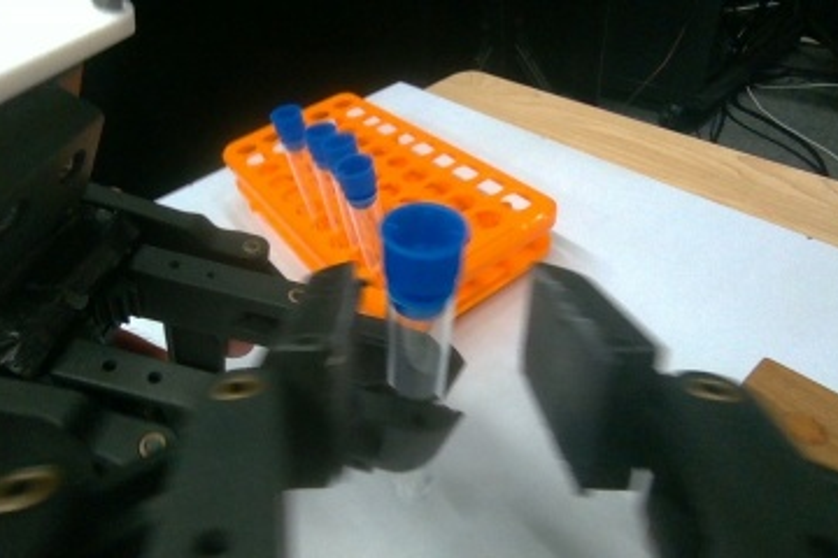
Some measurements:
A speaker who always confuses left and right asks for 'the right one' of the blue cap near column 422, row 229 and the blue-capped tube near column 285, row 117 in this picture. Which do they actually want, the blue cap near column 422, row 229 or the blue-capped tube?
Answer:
the blue-capped tube
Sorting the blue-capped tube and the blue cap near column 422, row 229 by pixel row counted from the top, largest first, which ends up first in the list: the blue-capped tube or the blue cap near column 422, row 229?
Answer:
the blue cap
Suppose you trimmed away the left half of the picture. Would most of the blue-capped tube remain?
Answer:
no
